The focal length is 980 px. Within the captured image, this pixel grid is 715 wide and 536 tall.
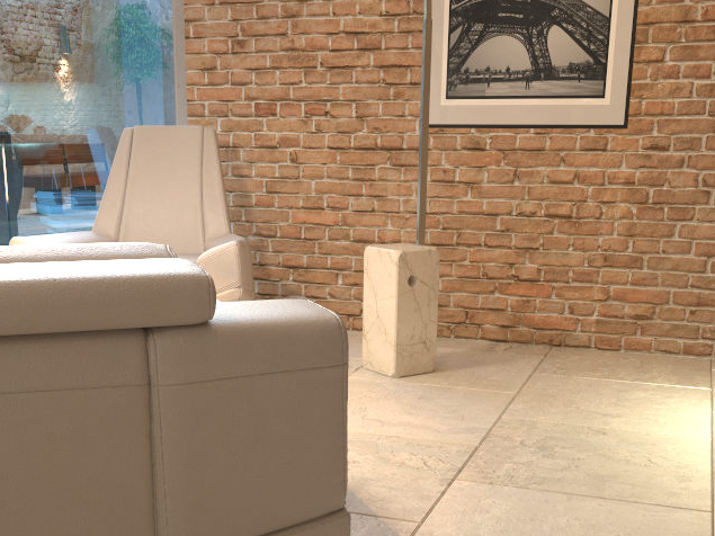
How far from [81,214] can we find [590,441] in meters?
3.38

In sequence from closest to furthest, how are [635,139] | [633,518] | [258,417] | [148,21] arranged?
[258,417]
[633,518]
[635,139]
[148,21]

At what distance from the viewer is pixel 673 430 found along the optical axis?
331 cm

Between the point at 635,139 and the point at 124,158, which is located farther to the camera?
the point at 124,158

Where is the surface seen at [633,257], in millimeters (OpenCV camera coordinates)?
(1231, -39, 4486)

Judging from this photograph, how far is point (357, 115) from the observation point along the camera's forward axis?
15.8ft

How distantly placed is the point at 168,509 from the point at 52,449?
0.23 m

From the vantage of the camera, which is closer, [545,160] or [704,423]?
[704,423]

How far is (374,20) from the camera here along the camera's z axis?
15.6 feet

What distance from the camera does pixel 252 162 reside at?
198 inches

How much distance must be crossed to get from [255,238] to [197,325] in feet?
11.2

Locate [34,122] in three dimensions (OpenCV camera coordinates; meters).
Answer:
(-1.78, -0.79, 5.53)

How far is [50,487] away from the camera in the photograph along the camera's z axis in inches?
63.3

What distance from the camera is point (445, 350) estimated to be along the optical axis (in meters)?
4.52

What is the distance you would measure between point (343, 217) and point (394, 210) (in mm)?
263

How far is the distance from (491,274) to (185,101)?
1800 mm

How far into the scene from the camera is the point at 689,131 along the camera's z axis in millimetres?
4359

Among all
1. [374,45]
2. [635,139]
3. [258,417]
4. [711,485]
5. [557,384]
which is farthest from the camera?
[374,45]

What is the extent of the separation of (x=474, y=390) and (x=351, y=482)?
1.17m

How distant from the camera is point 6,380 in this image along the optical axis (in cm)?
157

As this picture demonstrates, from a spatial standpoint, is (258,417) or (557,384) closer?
(258,417)

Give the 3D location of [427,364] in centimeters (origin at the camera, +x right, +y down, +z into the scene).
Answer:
(29, 40, 407)

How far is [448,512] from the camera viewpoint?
2.53m
